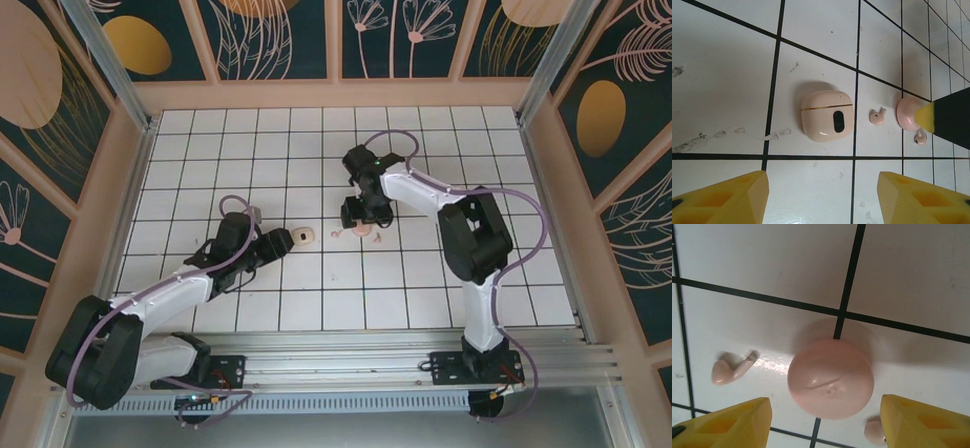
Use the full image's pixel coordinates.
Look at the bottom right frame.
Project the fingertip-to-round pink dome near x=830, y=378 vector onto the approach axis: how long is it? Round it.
approximately 0.01m
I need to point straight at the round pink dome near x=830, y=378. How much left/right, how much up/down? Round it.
right: 0.00m / up: 0.01m
